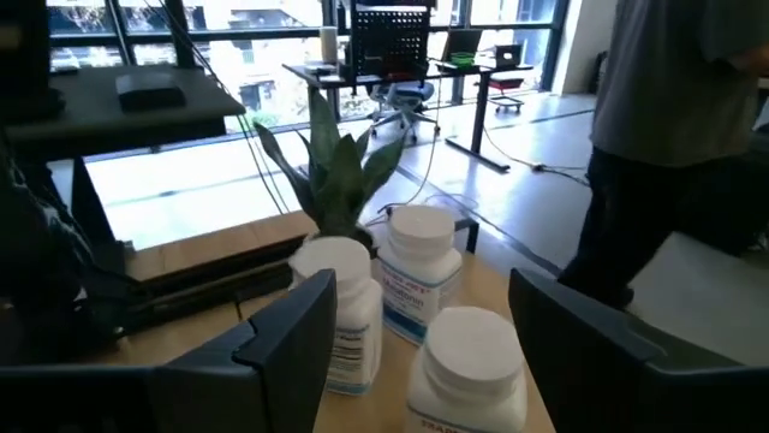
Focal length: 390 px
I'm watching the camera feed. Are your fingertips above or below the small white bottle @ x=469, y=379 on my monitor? Above
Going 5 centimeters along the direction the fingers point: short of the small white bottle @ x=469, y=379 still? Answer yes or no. No
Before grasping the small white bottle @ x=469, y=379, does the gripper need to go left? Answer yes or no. No
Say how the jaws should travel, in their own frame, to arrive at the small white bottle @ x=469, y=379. Right: 1.8 centimeters, down: 5.3 centimeters, forward: 2.1 centimeters
